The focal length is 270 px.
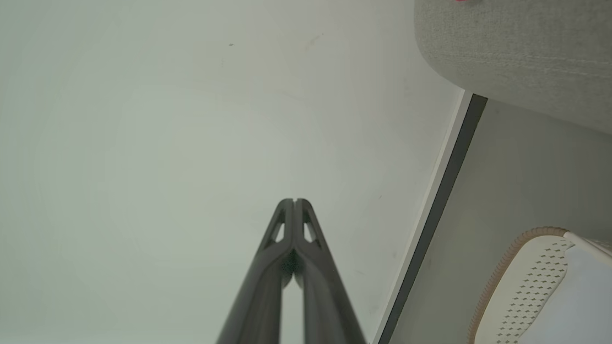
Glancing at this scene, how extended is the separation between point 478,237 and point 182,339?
3.256ft

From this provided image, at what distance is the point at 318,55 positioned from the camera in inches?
22.78

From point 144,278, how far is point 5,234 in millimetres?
392

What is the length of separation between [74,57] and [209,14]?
0.298m

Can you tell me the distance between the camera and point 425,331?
2.605ft

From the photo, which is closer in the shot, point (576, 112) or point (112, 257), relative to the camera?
point (576, 112)

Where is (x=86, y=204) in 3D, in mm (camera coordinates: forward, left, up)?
(664, 574, -84)

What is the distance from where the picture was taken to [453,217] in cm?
73.9

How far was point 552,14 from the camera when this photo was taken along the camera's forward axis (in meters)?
0.167

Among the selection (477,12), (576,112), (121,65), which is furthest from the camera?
(121,65)

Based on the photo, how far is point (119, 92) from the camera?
1.875 feet

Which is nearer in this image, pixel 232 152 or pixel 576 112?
pixel 576 112

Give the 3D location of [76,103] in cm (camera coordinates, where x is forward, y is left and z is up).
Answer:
(56.9, 50.7, 15.3)

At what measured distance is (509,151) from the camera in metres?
0.583

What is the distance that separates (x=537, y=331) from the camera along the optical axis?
410 mm

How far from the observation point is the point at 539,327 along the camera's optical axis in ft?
1.337

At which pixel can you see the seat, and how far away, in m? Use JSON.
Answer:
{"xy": [541, 42], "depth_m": 0.181}

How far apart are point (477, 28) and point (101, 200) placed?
825 millimetres
